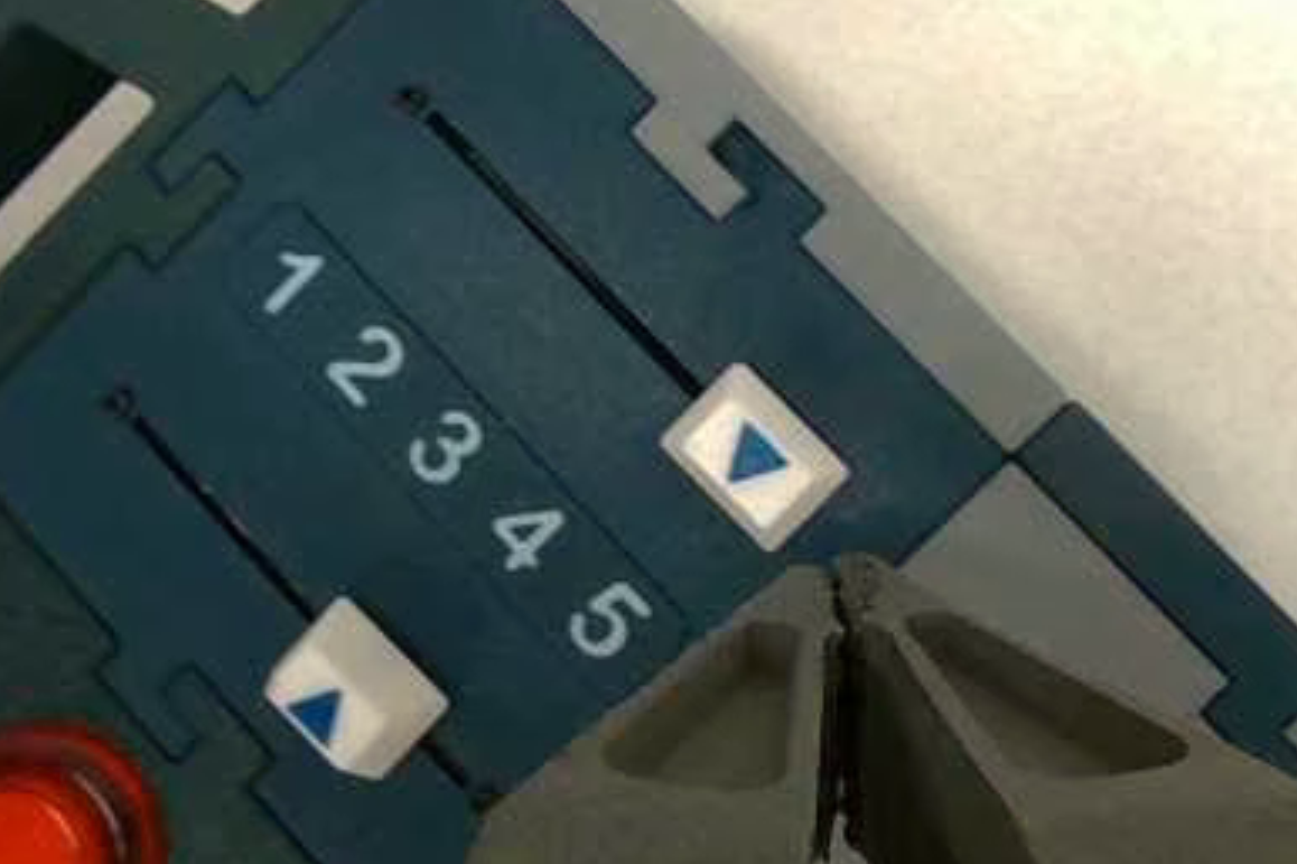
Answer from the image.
Determine whether the twin white slider @ [351, 697] is narrower than 4 cm.
yes

What distance is the twin white slider @ [351, 697] from the camera at?
17 cm

Checking: how far is the twin white slider @ [351, 697] from the top slider @ [750, 452]?
5 cm

Tell me how far into the scene the top slider @ [750, 452] sits, measured from the camera.
17 cm

